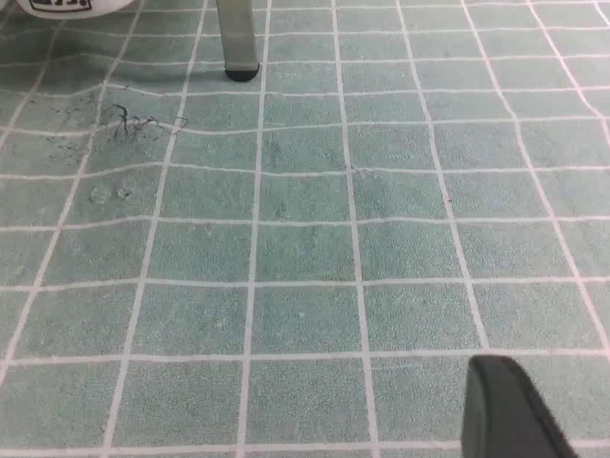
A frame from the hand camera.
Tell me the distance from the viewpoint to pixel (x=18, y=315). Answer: 28.1 cm
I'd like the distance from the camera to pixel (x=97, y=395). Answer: 25.3 cm
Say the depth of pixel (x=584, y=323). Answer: 27.3 cm
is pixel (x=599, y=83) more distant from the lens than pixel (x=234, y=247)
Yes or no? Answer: yes
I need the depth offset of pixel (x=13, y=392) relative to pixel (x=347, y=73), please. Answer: -16.5 cm
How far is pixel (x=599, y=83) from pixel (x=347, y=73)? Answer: 15.0 cm
